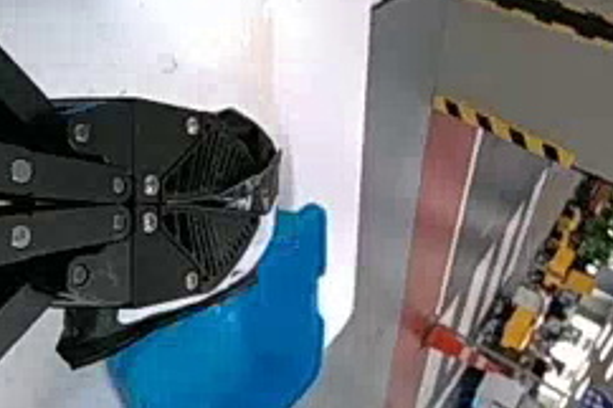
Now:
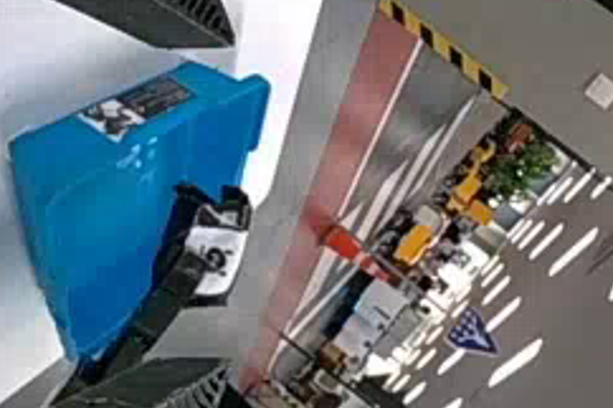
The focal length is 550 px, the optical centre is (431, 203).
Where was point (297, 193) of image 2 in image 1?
[392, 299]
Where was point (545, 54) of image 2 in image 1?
[605, 113]
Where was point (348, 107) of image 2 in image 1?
[425, 205]
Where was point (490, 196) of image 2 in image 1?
[586, 263]
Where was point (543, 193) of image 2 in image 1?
out of view
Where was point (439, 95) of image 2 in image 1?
[510, 175]
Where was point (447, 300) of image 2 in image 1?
[565, 381]
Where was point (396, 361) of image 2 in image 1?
out of view
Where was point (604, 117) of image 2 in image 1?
out of view
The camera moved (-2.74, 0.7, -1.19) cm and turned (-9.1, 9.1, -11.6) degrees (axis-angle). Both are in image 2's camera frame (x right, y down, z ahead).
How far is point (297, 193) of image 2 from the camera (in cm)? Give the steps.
Match in image 1: (392, 299)
Lens distortion: small
Corrected for the turn = (392, 299) rotated by (9.1, -9.1, 11.6) degrees = (294, 194)
Disparity in x = 294 - 297 = -3 px, too small to triangulate
Depth by eye ~ 374.5 cm
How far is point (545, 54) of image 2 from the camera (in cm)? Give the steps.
Match in image 1: (605, 113)
Lens distortion: small
Corrected for the turn = (605, 113) rotated by (9.1, -9.1, 11.6) degrees = (540, 55)
Disparity in x = 540 - 545 = -5 px, too small to triangulate
Depth by eye ~ 246.9 cm
